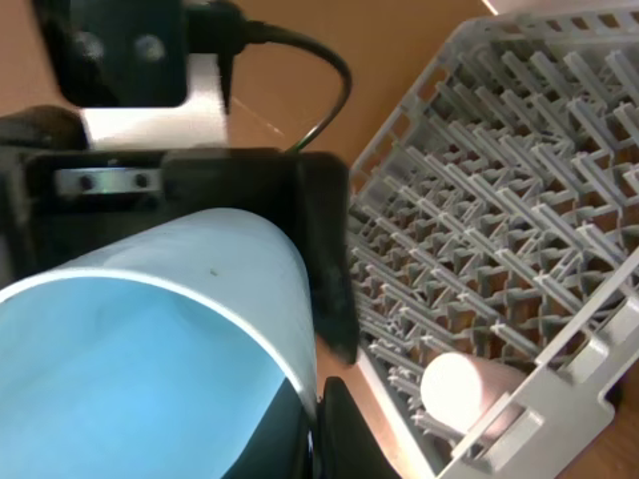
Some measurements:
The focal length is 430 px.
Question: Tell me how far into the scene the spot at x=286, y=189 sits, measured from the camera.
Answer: 170 mm

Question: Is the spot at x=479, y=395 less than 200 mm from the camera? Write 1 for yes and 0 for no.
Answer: 0

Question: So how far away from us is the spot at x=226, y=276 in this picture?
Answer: 94 mm

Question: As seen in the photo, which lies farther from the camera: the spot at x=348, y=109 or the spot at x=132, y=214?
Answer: the spot at x=348, y=109

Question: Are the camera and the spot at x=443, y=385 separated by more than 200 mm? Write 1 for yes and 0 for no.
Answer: 1

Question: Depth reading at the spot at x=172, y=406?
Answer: 135 mm

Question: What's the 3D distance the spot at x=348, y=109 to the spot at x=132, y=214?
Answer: 687 mm

